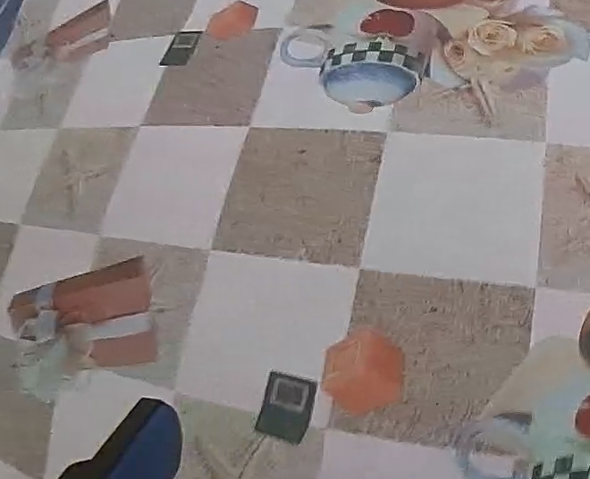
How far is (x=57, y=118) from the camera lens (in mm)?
308

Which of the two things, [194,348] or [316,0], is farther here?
[316,0]

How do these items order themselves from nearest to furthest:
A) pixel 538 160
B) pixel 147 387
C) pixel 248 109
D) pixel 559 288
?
pixel 559 288 < pixel 538 160 < pixel 147 387 < pixel 248 109

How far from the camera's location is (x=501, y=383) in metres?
0.174

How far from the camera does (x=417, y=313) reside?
0.194m

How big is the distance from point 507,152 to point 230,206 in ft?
0.391

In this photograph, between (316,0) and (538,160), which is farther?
(316,0)

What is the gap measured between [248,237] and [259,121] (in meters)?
0.058

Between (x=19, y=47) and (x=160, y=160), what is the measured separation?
202 mm

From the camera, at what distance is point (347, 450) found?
18.3 cm

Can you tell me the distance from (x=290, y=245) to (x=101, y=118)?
0.148 metres

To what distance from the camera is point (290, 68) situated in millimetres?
259

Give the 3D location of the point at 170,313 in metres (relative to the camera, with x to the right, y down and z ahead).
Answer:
(-0.054, 0.031, 0.229)

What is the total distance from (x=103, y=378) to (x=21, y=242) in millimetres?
103

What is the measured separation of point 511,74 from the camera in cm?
21.7

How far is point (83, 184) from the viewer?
27.8cm

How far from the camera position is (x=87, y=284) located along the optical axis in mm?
251

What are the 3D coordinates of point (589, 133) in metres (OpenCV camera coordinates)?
(0.117, -0.044, 0.195)

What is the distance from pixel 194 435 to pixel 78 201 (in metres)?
0.139

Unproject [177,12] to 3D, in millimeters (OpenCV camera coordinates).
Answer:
(-75, -133, 305)

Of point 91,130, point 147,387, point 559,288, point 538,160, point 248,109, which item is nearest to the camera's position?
point 559,288

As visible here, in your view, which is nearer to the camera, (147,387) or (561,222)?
(561,222)

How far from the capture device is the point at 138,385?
0.222 metres
